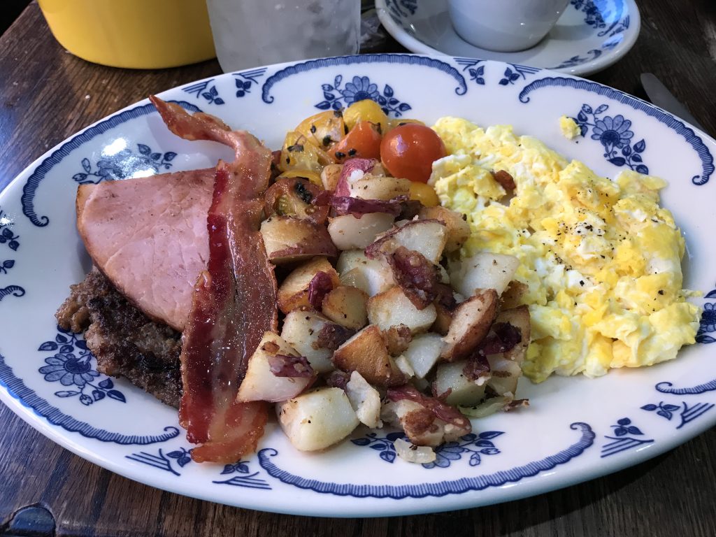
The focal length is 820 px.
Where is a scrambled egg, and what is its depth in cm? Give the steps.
Location: (572, 250)
Endpoints: (445, 117), (675, 356)
Size in pixels = sqrt((675 - 445)**2 + (356 - 117)**2) = 332 px
True size ~ 14.0 cm
Distance from the camera = focal length * true size / size in pixels = 820 * 14.0 / 332 = 34.6 cm
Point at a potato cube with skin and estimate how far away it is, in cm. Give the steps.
Location: (317, 419)
Endpoints: (280, 424), (355, 413)
Size in pixels = sqrt((355 - 280)**2 + (424 - 413)**2) = 76 px
True size ~ 2.7 cm
Distance from the camera = focal length * true size / size in pixels = 820 * 2.7 / 76 = 29.1 cm
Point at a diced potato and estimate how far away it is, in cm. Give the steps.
Location: (421, 423)
Endpoints: (382, 409), (466, 434)
Size in pixels = sqrt((466 - 382)**2 + (434 - 409)**2) = 88 px
True size ~ 3.1 cm
Distance from the camera = focal length * true size / size in pixels = 820 * 3.1 / 88 = 28.9 cm
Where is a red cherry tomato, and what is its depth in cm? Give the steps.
Location: (411, 151)
Endpoints: (380, 155), (445, 147)
Size in pixels = sqrt((445 - 380)**2 + (155 - 147)**2) = 65 px
True size ~ 3.0 cm
Distance from the camera = focal length * true size / size in pixels = 820 * 3.0 / 65 = 37.8 cm
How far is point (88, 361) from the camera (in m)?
0.32
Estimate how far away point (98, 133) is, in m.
0.39
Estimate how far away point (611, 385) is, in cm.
31.5
